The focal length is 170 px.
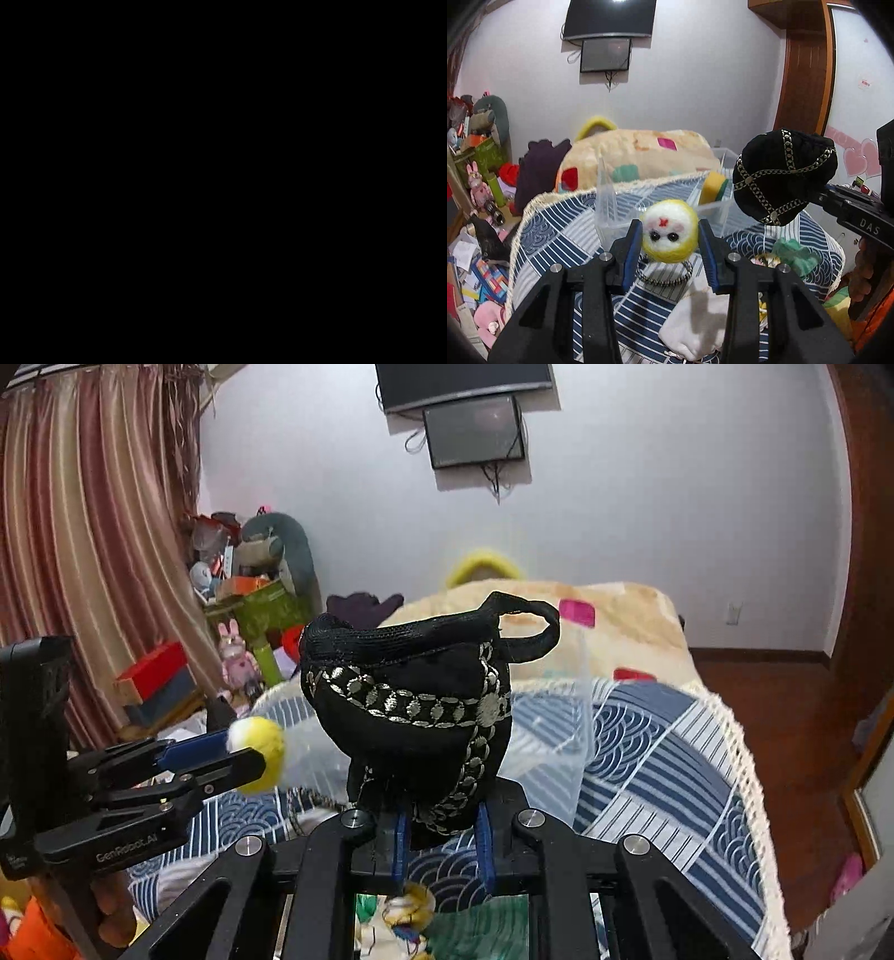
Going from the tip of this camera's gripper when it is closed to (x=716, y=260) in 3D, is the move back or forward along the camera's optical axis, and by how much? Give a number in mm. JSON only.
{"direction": "back", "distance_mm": 53}

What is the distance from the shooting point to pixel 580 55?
0.96 meters

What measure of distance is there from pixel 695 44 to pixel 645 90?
669 millimetres

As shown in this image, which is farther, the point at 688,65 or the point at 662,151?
the point at 688,65

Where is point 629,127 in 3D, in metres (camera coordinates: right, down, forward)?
(-0.372, -0.485, 1.464)

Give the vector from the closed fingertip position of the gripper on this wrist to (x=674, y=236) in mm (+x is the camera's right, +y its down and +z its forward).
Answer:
(2, 2, -20)

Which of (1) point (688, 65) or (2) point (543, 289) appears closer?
(2) point (543, 289)

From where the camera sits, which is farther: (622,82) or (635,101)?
(635,101)

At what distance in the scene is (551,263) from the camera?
173 mm

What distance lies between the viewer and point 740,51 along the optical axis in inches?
52.92

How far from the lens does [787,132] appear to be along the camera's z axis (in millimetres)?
114

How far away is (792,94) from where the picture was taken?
1.55m

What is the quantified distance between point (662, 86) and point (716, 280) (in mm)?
1564

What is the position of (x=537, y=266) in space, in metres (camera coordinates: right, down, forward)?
(-0.183, 0.117, 0.161)

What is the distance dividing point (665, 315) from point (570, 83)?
1.54 meters

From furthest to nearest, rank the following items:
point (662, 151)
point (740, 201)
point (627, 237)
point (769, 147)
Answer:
point (662, 151)
point (740, 201)
point (769, 147)
point (627, 237)

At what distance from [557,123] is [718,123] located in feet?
5.29

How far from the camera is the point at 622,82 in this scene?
4.004 feet

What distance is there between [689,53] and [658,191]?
150.5 cm

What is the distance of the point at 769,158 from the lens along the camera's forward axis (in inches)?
5.02

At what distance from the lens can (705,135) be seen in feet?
5.86

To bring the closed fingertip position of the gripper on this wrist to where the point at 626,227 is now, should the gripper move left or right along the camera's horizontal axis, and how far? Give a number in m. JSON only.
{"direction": "left", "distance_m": 0.043}

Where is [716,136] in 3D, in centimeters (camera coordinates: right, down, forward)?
(51.6, -50.6, 184.6)

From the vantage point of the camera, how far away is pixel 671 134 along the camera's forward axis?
863 millimetres

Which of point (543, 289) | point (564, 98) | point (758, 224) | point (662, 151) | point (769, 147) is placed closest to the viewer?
point (543, 289)

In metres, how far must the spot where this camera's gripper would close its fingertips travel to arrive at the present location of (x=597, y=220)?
0.08

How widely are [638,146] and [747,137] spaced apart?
1.80m
